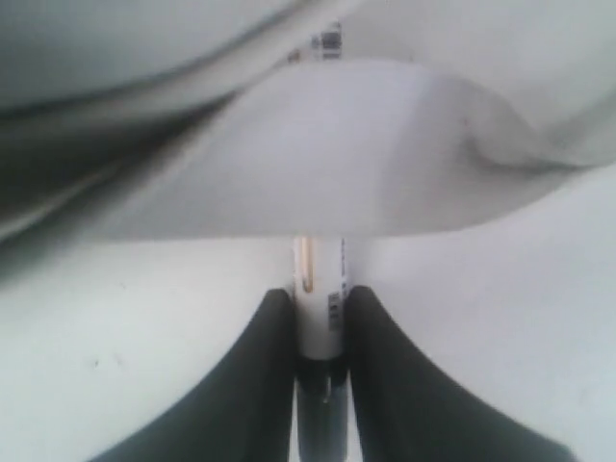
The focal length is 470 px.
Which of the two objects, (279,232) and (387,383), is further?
(279,232)

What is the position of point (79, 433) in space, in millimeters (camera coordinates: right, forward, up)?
(-70, 147, -68)

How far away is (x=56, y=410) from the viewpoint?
0.145 meters

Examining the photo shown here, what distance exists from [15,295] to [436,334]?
11.8cm

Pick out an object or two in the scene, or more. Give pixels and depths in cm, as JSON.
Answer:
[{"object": "black cap", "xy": [320, 415], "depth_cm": 10.8}, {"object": "white marker", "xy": [318, 265], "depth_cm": 11.3}, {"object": "bag", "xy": [337, 164], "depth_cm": 11.7}]

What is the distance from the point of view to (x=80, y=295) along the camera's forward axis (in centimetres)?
13.3

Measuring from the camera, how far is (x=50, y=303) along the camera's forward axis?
13.5 centimetres

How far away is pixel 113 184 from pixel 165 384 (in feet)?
0.203

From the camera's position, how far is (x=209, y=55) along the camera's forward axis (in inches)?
4.46

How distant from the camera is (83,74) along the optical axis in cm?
11.5

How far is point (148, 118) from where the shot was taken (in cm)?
11.5

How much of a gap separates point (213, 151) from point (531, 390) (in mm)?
113

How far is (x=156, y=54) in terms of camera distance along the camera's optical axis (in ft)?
0.372

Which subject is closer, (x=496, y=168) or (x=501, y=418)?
(x=501, y=418)

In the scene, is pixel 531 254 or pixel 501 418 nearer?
pixel 501 418

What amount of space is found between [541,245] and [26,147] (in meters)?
0.133

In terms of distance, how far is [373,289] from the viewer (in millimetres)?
131

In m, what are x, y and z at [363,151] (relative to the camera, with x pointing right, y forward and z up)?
(0.014, 0.116, 0.015)
